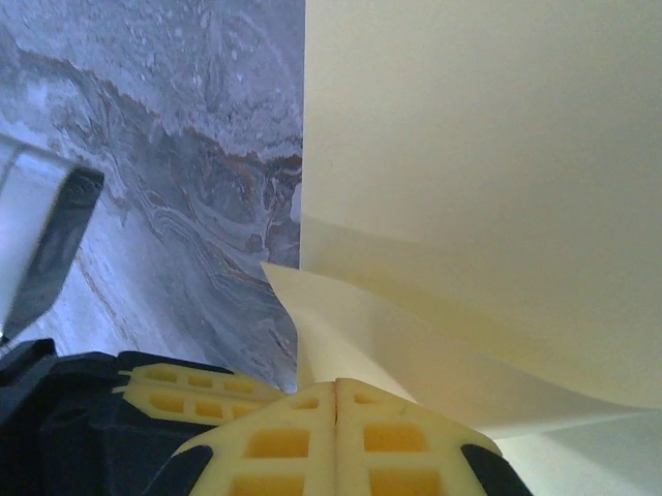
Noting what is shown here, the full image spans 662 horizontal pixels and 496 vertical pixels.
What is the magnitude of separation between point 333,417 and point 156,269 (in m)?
0.148

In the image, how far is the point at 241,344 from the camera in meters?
0.159

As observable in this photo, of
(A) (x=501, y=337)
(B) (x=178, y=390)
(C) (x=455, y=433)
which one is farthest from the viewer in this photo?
(B) (x=178, y=390)

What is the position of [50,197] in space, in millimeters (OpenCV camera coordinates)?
(-62, -11, 88)

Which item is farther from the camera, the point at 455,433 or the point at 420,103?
the point at 420,103

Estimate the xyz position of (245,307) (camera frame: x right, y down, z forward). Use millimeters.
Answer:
(-32, 22, 151)

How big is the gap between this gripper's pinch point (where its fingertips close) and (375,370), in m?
0.024

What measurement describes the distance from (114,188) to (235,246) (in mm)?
98

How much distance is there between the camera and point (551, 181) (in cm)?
7.6

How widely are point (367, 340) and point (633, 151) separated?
0.076 metres

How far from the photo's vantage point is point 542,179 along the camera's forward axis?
0.253 feet

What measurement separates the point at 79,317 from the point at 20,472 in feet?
0.766

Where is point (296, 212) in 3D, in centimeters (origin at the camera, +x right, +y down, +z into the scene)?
(-1.1, -1.1, 12.2)

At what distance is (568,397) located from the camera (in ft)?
0.270

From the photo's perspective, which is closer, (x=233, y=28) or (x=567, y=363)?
(x=567, y=363)

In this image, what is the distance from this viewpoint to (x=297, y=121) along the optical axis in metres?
0.114

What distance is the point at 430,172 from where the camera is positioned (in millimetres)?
92

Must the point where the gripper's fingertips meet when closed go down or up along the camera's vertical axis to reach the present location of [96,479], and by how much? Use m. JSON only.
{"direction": "down", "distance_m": 0.019}

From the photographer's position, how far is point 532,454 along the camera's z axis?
9.0 centimetres

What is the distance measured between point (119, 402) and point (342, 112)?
9.4 cm

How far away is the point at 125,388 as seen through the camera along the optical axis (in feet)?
0.365

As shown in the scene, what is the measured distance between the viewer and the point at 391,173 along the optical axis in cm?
9.8

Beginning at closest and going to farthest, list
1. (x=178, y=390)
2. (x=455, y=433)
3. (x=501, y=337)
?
(x=455, y=433) → (x=501, y=337) → (x=178, y=390)

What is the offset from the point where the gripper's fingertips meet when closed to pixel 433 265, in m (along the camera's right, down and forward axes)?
(0.023, -0.031, 0.003)

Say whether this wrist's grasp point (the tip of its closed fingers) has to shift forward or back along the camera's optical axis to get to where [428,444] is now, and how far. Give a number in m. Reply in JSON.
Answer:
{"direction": "back", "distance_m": 0.029}

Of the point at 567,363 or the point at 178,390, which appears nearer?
the point at 567,363

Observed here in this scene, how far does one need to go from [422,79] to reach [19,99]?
0.296 metres
